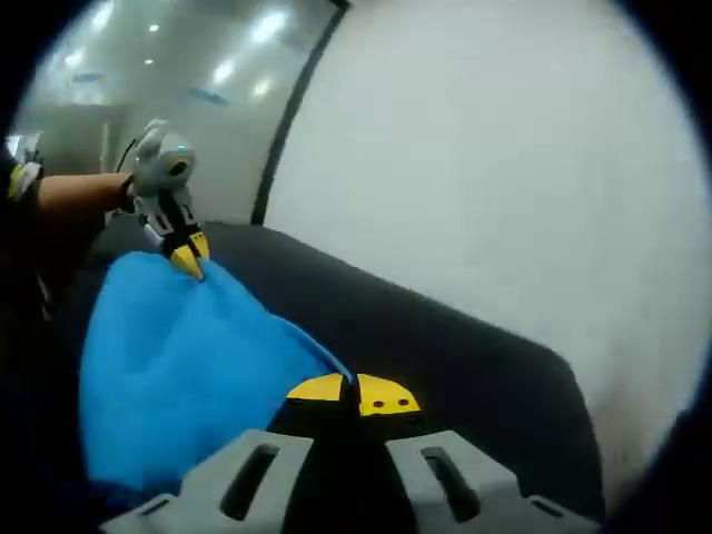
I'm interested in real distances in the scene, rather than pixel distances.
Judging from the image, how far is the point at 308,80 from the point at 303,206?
71.6 centimeters.
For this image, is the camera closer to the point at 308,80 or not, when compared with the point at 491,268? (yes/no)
No.
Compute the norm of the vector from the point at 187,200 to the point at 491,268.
58.3 centimeters.
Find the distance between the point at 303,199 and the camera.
87.7 centimeters.
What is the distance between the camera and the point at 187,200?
24.1 centimeters.
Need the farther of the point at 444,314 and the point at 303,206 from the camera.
The point at 303,206.
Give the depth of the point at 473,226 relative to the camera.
49.6 centimeters.
